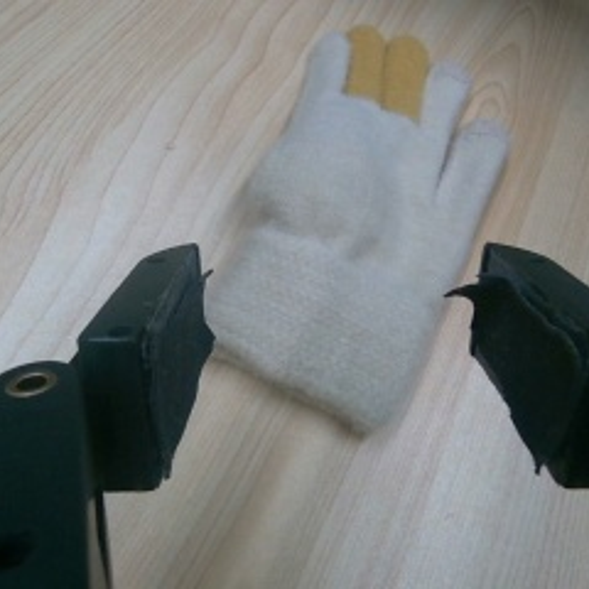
> What does the cream glove measure across?
93 mm
> Where along the depth axis is the cream glove, counting from the camera?
230 mm
